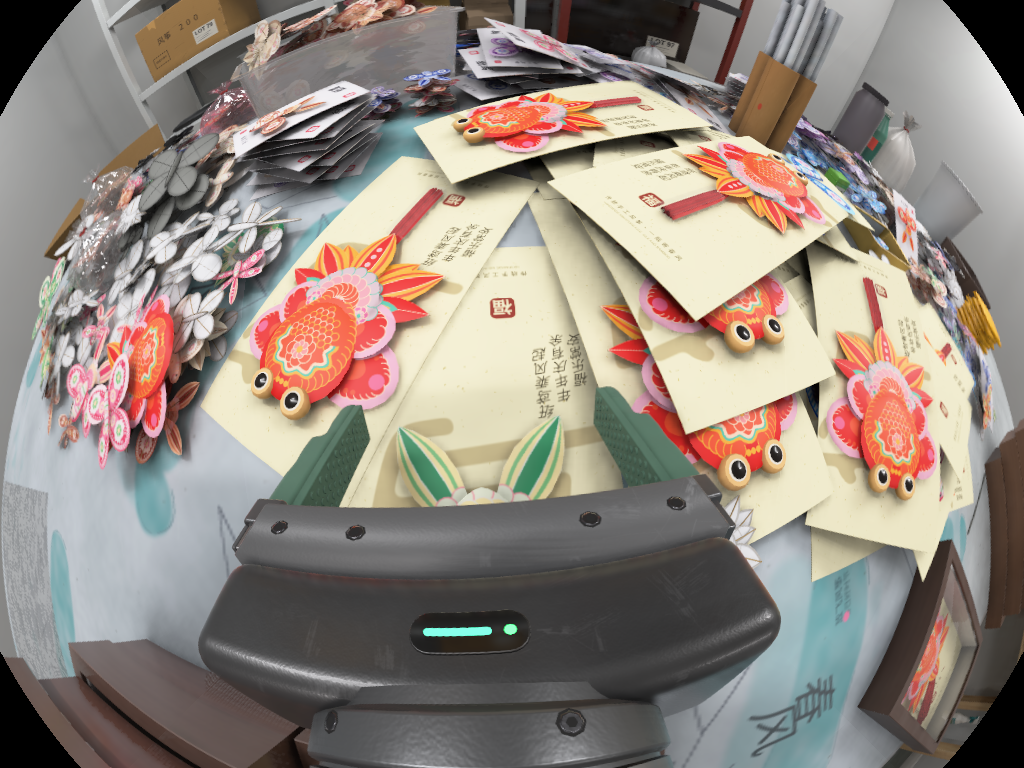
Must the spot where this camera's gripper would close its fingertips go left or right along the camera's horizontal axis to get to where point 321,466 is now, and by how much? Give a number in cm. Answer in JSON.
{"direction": "left", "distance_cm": 5.2}

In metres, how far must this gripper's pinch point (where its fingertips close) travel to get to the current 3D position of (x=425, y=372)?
0.06

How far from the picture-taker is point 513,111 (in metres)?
0.28

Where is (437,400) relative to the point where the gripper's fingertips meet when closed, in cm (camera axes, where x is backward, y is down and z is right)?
(-3.5, -0.5, -2.7)

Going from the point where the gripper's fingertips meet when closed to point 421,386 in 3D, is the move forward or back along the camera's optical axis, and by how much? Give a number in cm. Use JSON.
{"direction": "forward", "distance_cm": 3.8}

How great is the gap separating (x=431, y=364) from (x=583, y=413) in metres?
0.10

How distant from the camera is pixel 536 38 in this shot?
309 mm

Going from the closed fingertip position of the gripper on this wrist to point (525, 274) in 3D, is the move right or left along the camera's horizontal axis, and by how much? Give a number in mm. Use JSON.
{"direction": "right", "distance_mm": 25}

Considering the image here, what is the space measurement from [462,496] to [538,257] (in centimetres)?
17.2

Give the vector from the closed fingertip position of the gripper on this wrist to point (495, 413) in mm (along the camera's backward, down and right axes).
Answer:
(-33, 2, 6)

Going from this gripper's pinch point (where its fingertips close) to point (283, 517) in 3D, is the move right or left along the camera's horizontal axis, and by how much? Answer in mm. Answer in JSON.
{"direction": "left", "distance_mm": 40}

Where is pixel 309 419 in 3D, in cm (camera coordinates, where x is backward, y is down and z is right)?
(-18.9, 2.2, -12.5)

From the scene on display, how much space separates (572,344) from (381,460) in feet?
0.44

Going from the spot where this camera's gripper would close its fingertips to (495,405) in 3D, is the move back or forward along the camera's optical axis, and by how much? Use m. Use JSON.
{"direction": "forward", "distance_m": 0.035}

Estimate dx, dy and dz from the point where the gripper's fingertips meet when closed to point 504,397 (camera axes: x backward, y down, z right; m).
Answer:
(-0.037, -0.007, 0.011)

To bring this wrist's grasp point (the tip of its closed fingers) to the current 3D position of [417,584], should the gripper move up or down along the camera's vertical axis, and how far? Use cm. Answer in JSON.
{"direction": "down", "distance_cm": 2.1}

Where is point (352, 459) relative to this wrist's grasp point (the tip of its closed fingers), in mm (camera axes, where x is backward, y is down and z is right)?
(27, 18, -53)

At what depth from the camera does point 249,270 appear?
0.715 ft

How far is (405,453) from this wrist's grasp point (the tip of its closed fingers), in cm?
5.3

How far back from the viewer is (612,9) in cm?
83.2
